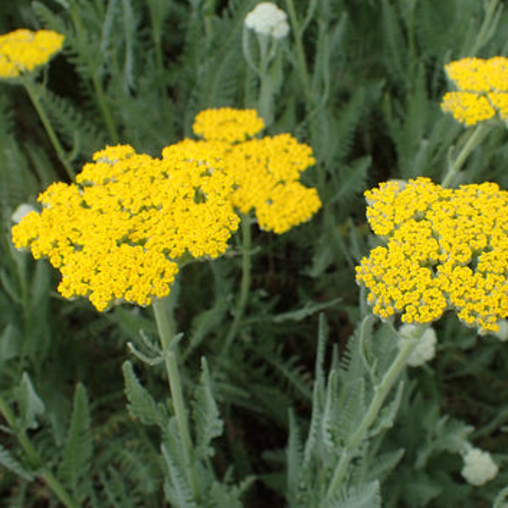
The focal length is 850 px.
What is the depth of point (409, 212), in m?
0.30
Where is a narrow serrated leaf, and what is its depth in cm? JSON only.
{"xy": [78, 439], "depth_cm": 36.2}
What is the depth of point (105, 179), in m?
0.31
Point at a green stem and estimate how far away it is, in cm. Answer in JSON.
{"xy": [174, 382], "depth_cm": 30.5}
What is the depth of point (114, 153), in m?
0.32
